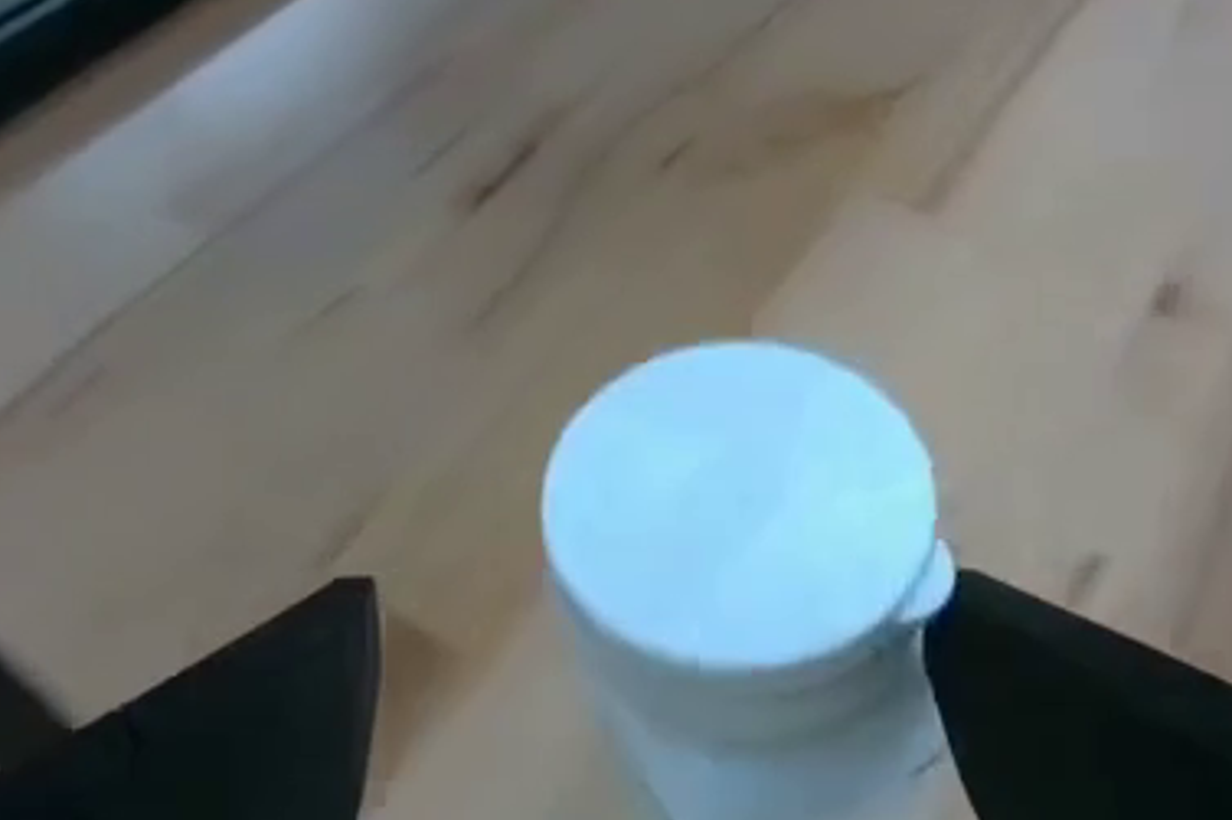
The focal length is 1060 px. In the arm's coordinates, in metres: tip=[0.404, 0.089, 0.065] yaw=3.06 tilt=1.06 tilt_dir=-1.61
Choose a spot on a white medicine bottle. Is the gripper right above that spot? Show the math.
White medicine bottle: at (740, 625)
Going straight down, the gripper lands at: (650, 624)
Offset right in the picture ≈ 0.009 m
Offset up in the picture ≈ -0.007 m
Picture right, in the arm's axes = (cos(yaw), sin(yaw)) = (cos(3.06), sin(3.06)) = (-0.997, 0.082)
Picture up, in the arm's axes = (-sin(yaw), cos(yaw)) = (-0.082, -0.997)
Move = offset right × picture right + offset up × picture up = 0.009 × (-0.997, 0.082) + (-0.007) × (-0.082, -0.997) = (-0.008, 0.008) m
Goal = tip + move = (0.404, 0.089) + (-0.008, 0.008) = (0.396, 0.097) m
Distance to move = √((-0.008)² + 0.008²) = 0.011 m
Lined up (within 0.02 m)? 0.011 < 0.02, so yes
